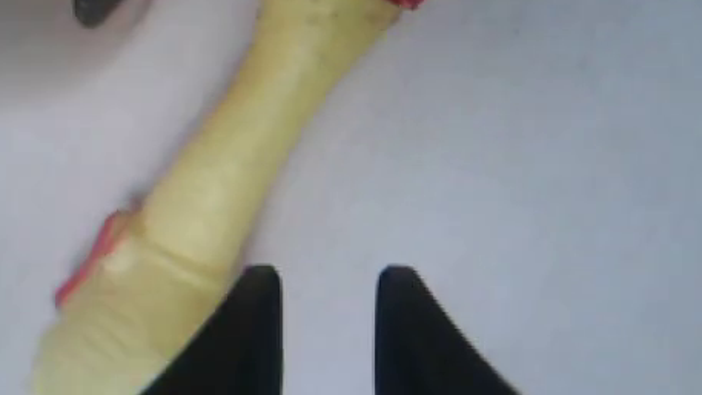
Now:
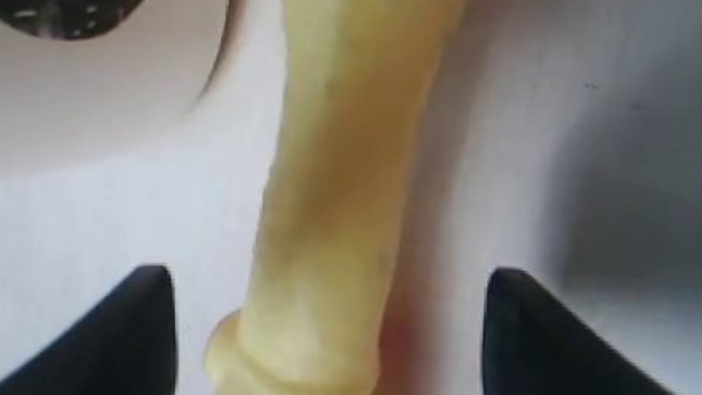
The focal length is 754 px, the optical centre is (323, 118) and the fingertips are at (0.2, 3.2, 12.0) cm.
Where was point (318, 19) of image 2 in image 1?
[314, 44]
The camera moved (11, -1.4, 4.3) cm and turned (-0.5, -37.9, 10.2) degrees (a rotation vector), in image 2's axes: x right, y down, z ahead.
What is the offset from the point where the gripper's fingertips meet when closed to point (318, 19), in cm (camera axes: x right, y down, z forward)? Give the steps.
In image 1: (314, 44)
Lens distortion: small
With the camera's turn undone = (314, 44) rotated by (0.5, 37.9, -10.2) degrees = (873, -32)
Parallax in x = 873 - 318 = 555 px
Pixels from centre = 873 - 323 = 550 px
Depth = (focal length * move right - pixels from centre * move ahead) / parallax = (754 * 11 - 550 * 4.3) / 555 = (8294 - 2365) / 555 = 5929 / 555 = 10.7 cm
Right of the camera = (x - centre x) * depth / focal length = (318 - 323) * 10.7 / 754 = -0.1 cm
Down from the camera = (y - centre y) * depth / focal length = (19 - 118) * 10.7 / 754 = -1.4 cm
Offset = (right, down, depth) - fingertips = (-0.1, -1.4, 10.7) - (0.2, 3.2, 12.0) = (-0.3, -4.6, -1.3) cm
Is that point where the fingertips would close? no
